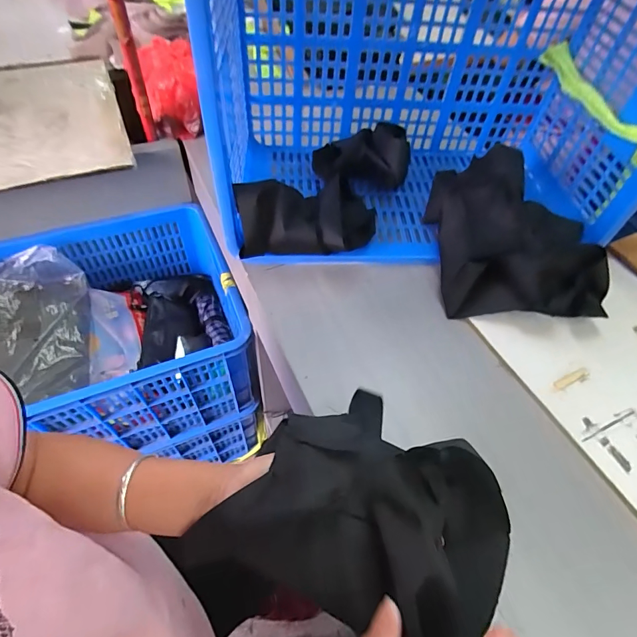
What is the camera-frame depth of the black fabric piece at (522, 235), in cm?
60.2
